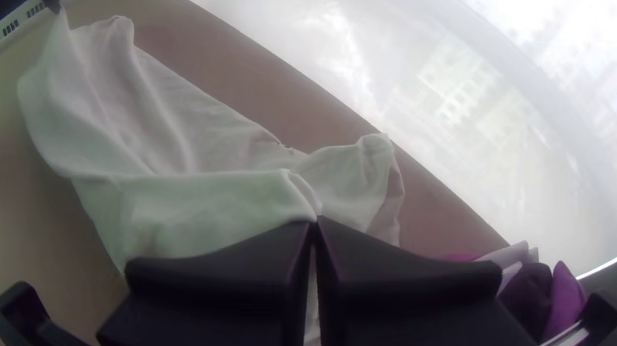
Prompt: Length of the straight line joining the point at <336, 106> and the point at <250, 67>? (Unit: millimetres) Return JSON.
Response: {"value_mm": 148}

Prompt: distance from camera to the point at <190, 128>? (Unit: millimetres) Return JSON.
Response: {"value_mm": 294}

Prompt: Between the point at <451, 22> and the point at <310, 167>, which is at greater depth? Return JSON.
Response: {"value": "point at <451, 22>"}

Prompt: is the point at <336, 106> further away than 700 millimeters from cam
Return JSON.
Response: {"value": false}

